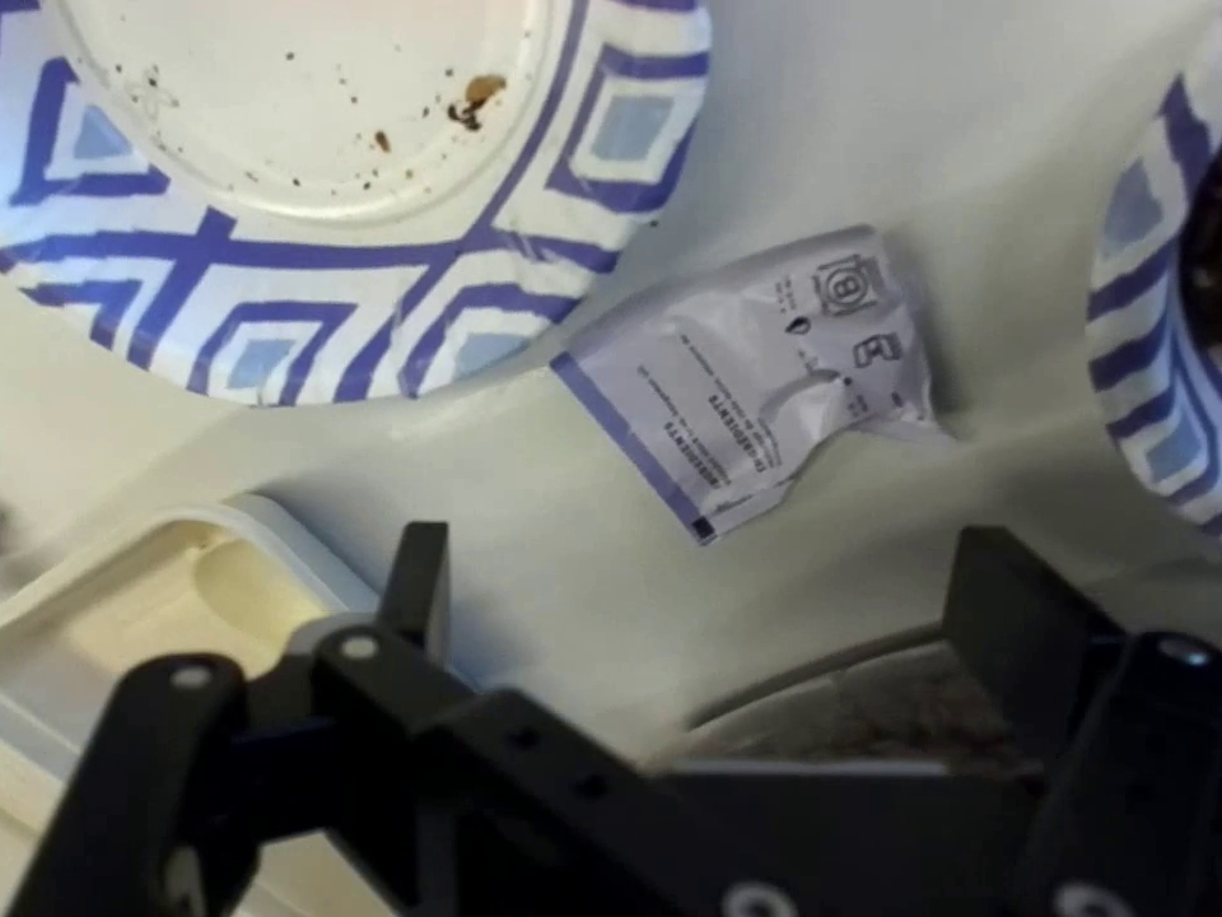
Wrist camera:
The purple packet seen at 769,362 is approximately 2.9 in in width.
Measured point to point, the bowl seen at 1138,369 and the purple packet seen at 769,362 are 2.7 in apart.
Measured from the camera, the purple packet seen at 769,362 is 8.2 in away.
